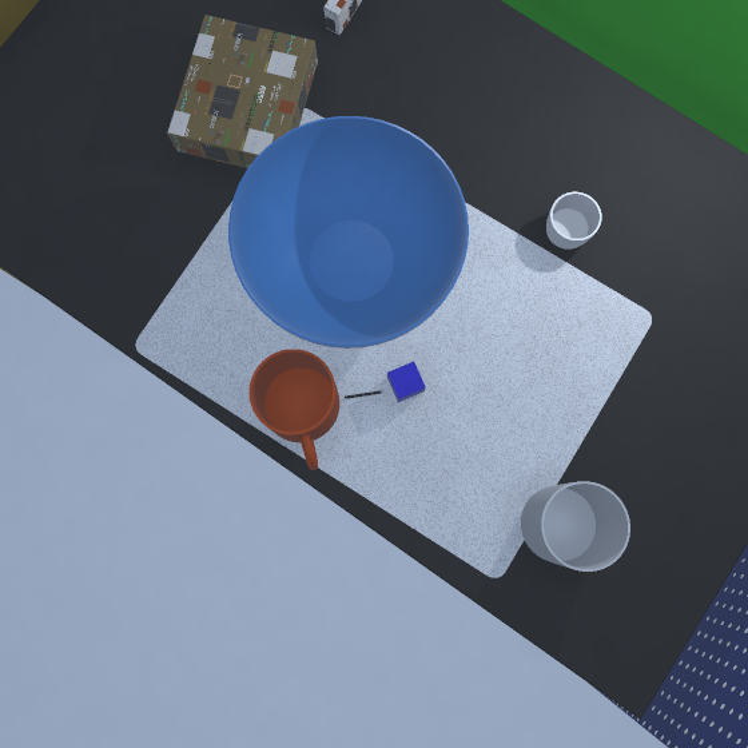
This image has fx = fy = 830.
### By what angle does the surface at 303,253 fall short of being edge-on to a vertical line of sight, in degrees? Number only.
53

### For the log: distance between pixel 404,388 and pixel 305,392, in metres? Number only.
0.118

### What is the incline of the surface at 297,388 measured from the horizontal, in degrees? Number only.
0

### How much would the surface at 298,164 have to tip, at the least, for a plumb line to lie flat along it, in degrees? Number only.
29

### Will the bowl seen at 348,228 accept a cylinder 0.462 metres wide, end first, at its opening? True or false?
false

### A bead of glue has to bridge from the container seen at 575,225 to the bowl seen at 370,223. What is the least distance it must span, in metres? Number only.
0.120

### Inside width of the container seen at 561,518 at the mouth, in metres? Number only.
0.084

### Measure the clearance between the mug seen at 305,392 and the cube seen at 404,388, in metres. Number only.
0.060

